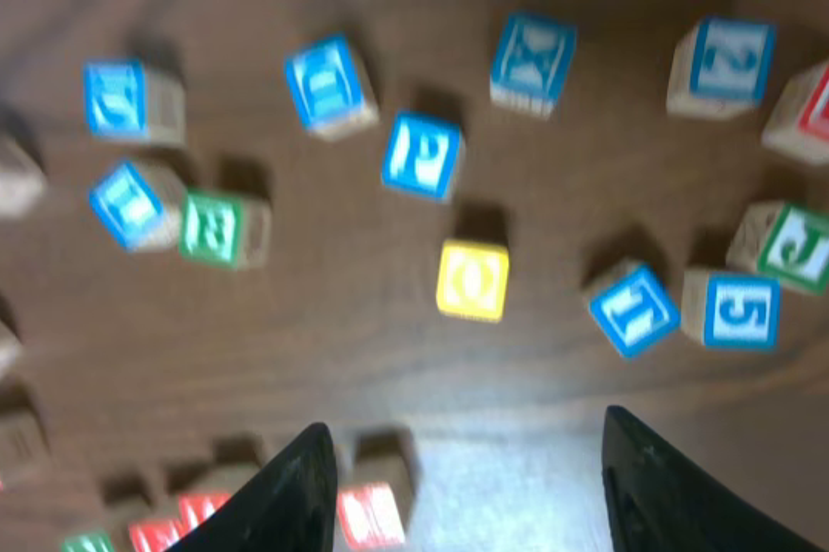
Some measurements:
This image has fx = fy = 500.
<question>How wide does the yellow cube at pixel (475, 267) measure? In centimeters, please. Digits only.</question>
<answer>3.0</answer>
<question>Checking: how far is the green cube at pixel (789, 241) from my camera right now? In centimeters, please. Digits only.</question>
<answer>20.8</answer>
